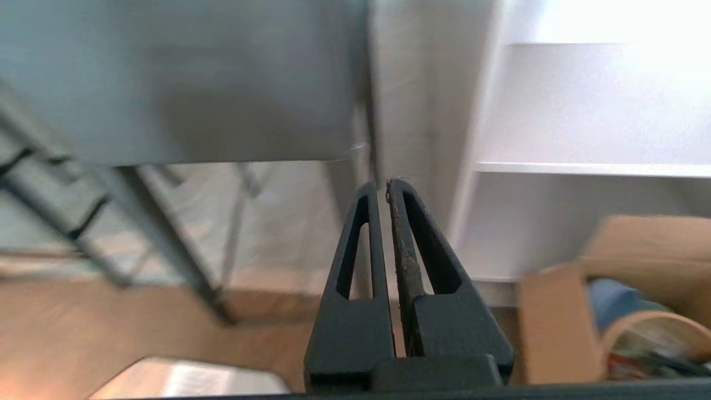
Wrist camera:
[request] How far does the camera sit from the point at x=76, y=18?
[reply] The point at x=76, y=18 sits about 31 centimetres away.
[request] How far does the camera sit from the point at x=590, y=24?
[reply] The point at x=590, y=24 sits about 64 centimetres away.
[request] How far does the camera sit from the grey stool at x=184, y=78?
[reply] The grey stool at x=184, y=78 sits about 35 centimetres away.
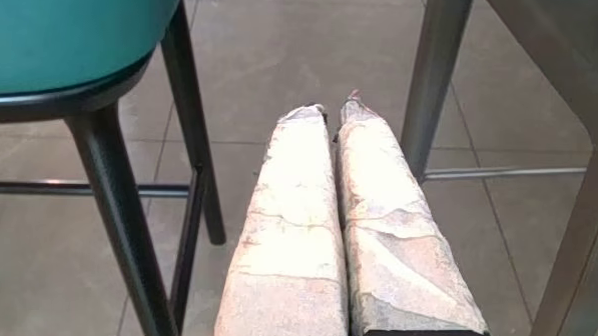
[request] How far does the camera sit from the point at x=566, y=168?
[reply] The point at x=566, y=168 sits about 126 centimetres away.
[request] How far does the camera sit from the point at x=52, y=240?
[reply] The point at x=52, y=240 sits about 106 centimetres away.
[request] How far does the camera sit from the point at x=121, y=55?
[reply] The point at x=121, y=55 sits about 44 centimetres away.
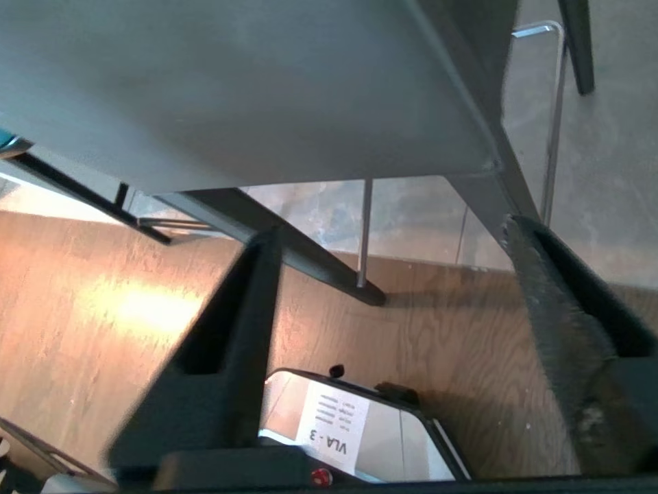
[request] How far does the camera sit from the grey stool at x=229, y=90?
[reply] The grey stool at x=229, y=90 sits about 24 centimetres away.
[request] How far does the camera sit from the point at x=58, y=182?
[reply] The point at x=58, y=182 sits about 103 centimetres away.
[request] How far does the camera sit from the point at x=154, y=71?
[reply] The point at x=154, y=71 sits about 23 centimetres away.
